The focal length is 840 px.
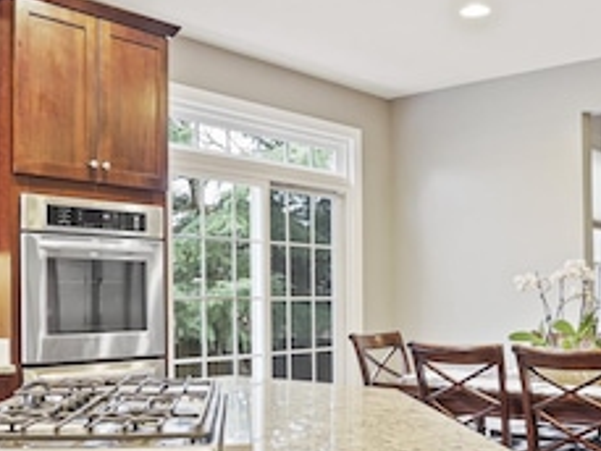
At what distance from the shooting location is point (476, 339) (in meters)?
5.72

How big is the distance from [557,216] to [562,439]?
2.14 meters

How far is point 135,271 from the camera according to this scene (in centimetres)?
368

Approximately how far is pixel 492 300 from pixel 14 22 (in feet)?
11.7

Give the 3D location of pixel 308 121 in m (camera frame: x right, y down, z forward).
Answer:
(0.04, -0.64, 5.50)

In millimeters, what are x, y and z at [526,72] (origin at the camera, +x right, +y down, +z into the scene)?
(1436, -953, 5600)

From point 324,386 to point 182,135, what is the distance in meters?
2.59

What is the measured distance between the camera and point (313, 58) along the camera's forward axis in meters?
5.23

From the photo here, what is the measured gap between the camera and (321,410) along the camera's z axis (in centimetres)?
187

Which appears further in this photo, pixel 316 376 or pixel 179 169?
pixel 316 376

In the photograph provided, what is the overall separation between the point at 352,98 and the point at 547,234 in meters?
1.61

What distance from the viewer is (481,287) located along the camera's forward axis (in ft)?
18.7

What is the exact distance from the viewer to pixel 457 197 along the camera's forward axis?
5870mm

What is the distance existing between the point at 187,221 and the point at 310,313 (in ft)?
4.04

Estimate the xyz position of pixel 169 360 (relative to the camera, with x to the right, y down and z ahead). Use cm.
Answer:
(-65, 68, 407)

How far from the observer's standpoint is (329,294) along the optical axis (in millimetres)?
5700

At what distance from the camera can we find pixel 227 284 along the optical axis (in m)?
4.90

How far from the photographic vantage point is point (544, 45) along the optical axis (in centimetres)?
505

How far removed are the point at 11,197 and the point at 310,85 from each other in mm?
2691
